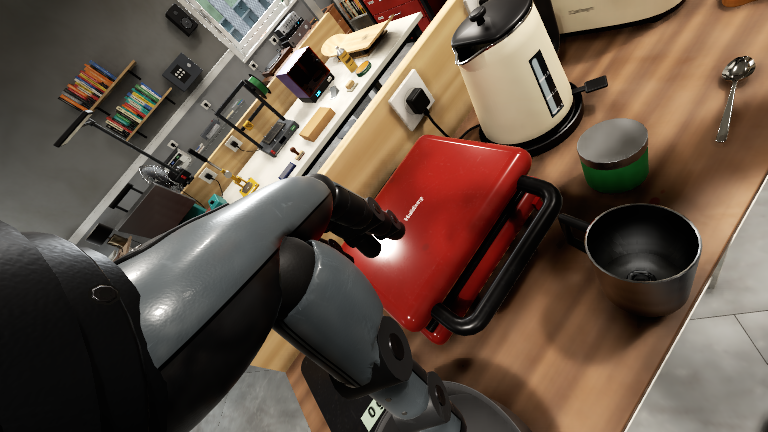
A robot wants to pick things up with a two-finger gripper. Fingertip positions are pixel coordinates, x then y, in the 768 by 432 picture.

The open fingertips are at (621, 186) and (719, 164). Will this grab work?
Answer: No

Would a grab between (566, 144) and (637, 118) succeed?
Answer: No

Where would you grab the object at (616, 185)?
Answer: [[573, 162], [658, 146]]

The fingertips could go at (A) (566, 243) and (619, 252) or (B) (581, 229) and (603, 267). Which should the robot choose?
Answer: A

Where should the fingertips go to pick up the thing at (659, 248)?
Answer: [[657, 271], [707, 298]]

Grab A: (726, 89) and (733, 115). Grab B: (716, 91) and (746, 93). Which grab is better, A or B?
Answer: B

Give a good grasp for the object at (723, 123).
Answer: [[713, 107], [747, 104]]

